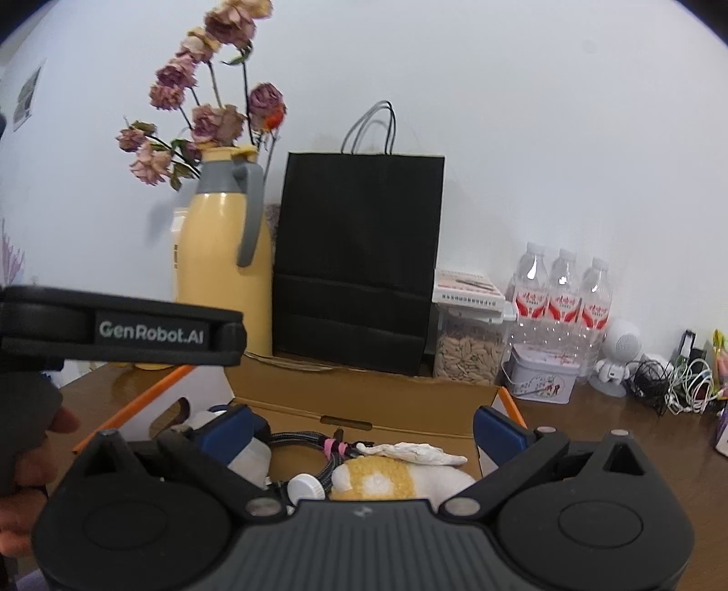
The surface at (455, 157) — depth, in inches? 20.2
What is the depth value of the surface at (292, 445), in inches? 12.7
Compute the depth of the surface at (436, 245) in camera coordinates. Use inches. 17.7
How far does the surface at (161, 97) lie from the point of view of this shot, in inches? 15.7
